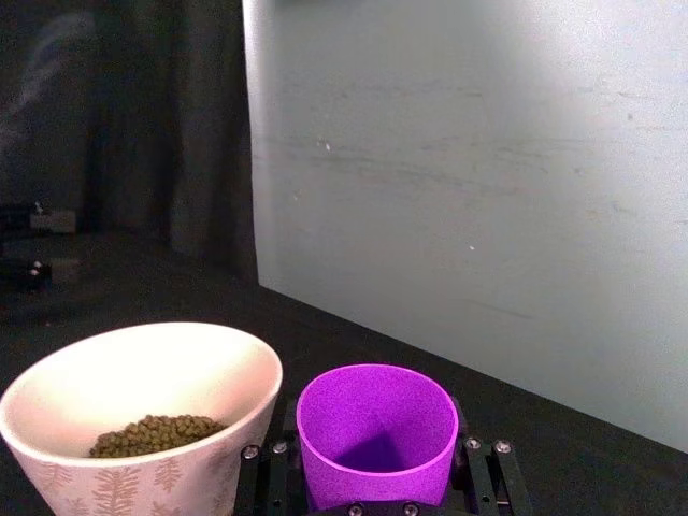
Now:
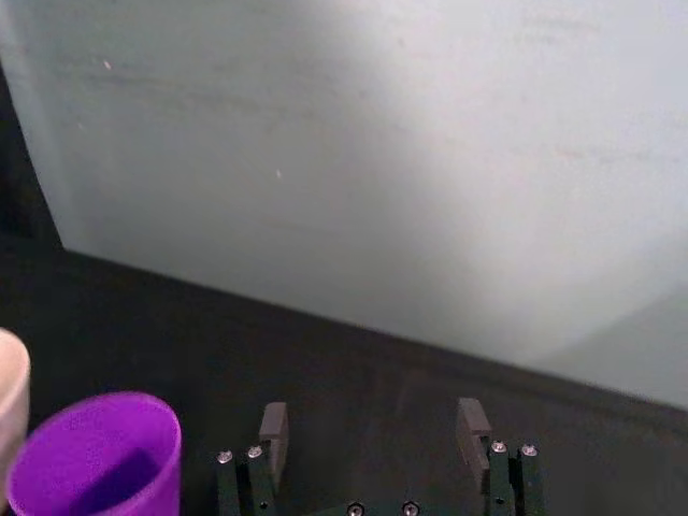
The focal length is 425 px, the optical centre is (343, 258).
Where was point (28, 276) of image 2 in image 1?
[253, 309]
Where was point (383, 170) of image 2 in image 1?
[595, 251]
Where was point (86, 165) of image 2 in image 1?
[294, 230]
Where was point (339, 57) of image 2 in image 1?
[553, 134]
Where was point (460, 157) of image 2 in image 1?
out of view
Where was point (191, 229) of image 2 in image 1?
[375, 296]
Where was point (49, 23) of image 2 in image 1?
[291, 117]
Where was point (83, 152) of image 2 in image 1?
[294, 219]
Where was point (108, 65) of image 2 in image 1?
[328, 147]
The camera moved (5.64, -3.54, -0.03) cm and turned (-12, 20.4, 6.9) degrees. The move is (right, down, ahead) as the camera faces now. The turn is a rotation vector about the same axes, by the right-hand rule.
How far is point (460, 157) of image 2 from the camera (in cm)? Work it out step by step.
Same point in image 1: out of view, so can't triangulate
Depth by eye ≈ 61.2 cm
